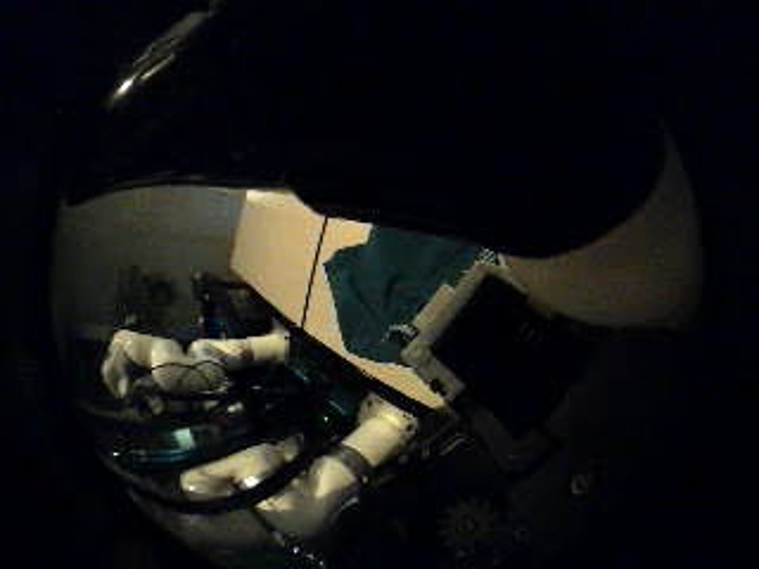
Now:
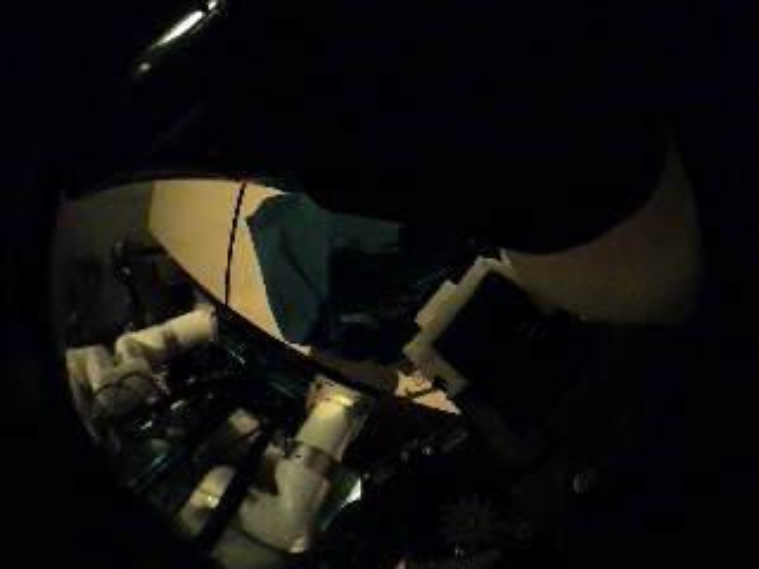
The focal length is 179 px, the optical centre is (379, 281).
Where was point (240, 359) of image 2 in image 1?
[304, 377]
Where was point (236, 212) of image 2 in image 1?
[315, 259]
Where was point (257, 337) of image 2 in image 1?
[322, 359]
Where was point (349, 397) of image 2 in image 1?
[397, 415]
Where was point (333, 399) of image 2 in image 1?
[381, 416]
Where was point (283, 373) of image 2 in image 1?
[340, 392]
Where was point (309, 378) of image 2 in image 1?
[362, 396]
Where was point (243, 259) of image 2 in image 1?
[319, 294]
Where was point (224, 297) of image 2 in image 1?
[299, 322]
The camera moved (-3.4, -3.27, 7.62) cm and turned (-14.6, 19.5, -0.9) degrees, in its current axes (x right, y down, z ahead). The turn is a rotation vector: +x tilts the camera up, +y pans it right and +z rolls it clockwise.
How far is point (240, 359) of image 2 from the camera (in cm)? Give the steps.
Match in image 1: (304, 377)
Lens distortion: too large to triangulate
Depth by eye ≈ 40.2 cm
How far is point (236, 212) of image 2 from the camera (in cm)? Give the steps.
Match in image 1: (315, 259)
Lens distortion: too large to triangulate
Depth by eye ≈ 26.9 cm
